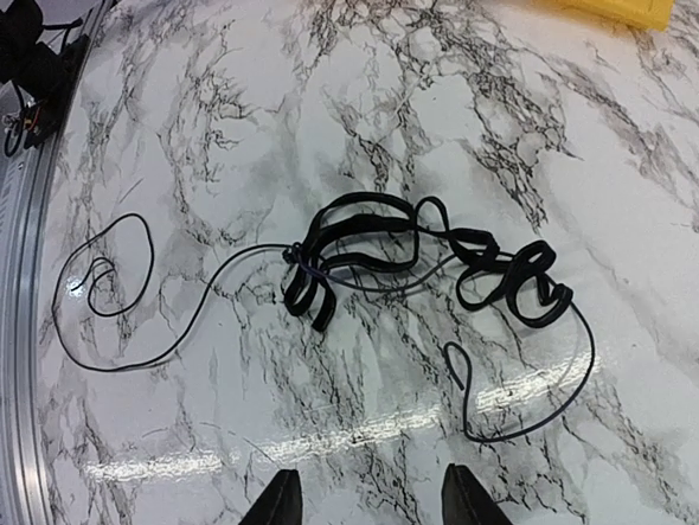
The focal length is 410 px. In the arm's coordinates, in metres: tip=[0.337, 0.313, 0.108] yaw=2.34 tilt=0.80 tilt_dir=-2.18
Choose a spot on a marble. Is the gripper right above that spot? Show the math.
Marble: pixel (588, 135)
Going straight down, the gripper lands at: (412, 453)
Gap right in the image: about 0.117 m
Gap up in the image: about 0.171 m
Image right, in the arm's axes = (cos(yaw), sin(yaw)) = (cos(2.34), sin(2.34)) = (-0.696, 0.718)
Image up, in the arm's axes = (-sin(yaw), cos(yaw)) = (-0.718, -0.696)
Move = gap right * image right + gap up * image up = 0.117 * (-0.696, 0.718) + 0.171 * (-0.718, -0.696) = (-0.204, -0.035) m
New position = tip + move = (0.337, 0.313) + (-0.204, -0.035) = (0.133, 0.278) m
Length of the move = sqrt((-0.204)^2 + (-0.035)^2) = 0.207 m
Lined up (within 0.02 m)? 0.207 >= 0.02, so no
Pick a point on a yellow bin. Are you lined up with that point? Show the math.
Yellow bin: pixel (633, 17)
Going straight down, the gripper lands at: (412, 453)
Gap right in the image: about 0.179 m
Gap up in the image: about 0.261 m
Image right, in the arm's axes = (cos(yaw), sin(yaw)) = (cos(2.34), sin(2.34)) = (-0.696, 0.718)
Image up, in the arm's axes = (-sin(yaw), cos(yaw)) = (-0.718, -0.696)
Move = gap right * image right + gap up * image up = 0.179 * (-0.696, 0.718) + 0.261 * (-0.718, -0.696) = (-0.312, -0.053) m
New position = tip + move = (0.337, 0.313) + (-0.312, -0.053) = (0.025, 0.260) m
Length of the move = sqrt((-0.312)^2 + (-0.053)^2) = 0.316 m
Lined up (within 0.02 m)? 0.316 >= 0.02, so no
